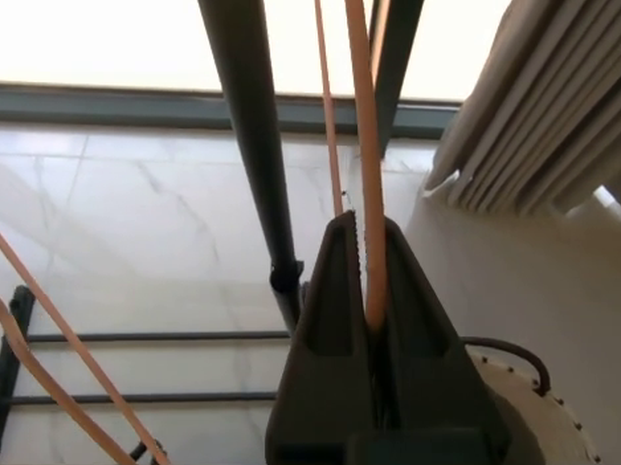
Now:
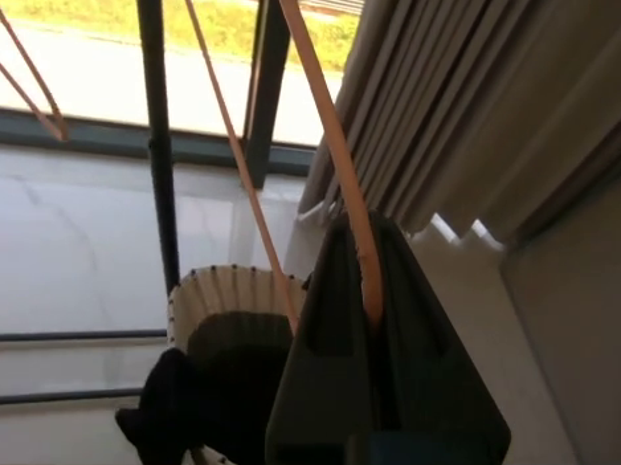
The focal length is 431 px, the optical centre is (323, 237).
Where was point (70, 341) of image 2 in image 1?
[198, 337]
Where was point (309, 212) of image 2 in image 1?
[438, 187]
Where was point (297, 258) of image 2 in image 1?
[423, 242]
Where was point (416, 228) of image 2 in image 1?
[574, 202]
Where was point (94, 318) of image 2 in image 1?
[218, 316]
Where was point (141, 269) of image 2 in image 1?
[260, 264]
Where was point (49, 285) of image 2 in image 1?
[175, 281]
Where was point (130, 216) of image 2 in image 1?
[247, 205]
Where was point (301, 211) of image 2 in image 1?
[428, 185]
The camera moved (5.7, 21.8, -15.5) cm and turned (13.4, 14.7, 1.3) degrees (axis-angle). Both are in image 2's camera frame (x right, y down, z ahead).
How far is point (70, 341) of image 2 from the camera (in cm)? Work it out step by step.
In image 1: (198, 337)
Lens distortion: small
Without the rotation = (198, 337) rotated by (-13.4, -14.7, -1.3) degrees = (49, 478)
Disparity in y = 478 - 341 = 137 px
Pixels from centre = 478 - 237 = 241 px
Depth = (focal length × move down - pixels from centre × move ahead) / disparity = (431 × 21.8 - 241 × (-15.5)) / 137 = (9395.8 - (-3735.5)) / 137 = 13131.3 / 137 = 95.8 cm
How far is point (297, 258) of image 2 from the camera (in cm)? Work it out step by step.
In image 1: (423, 242)
Lens distortion: small
Without the rotation = (423, 242) rotated by (-13.4, -14.7, -1.3) degrees = (313, 343)
Disparity in y = 343 - 258 = 85 px
Pixels from centre = 343 - 237 = 106 px
Depth = (focal length × move down - pixels from centre × move ahead) / disparity = (431 × 21.8 - 106 × (-15.5)) / 85 = (9395.8 - (-1643)) / 85 = 11038.8 / 85 = 129.9 cm
